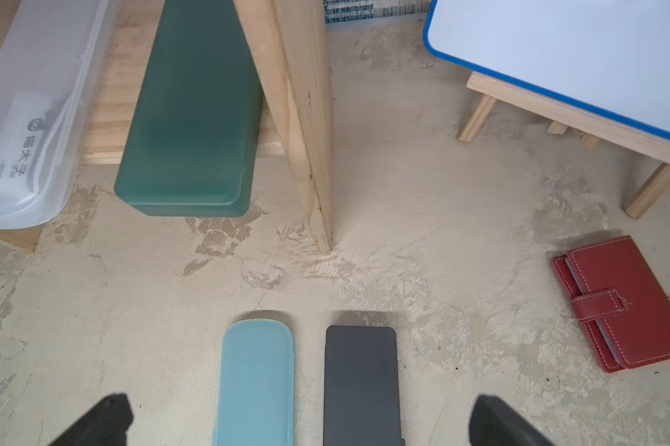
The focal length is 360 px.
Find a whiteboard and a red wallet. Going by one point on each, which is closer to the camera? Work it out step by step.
Whiteboard: pixel (642, 6), depth ≈ 28.0 cm
Red wallet: pixel (635, 329), depth ≈ 32.5 cm
Compare the depths: 28.0 < 32.5
Answer: whiteboard
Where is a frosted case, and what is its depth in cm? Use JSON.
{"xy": [11, 178], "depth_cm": 21.7}
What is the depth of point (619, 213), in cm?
38.2
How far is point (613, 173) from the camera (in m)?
0.397
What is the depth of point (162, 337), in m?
0.404
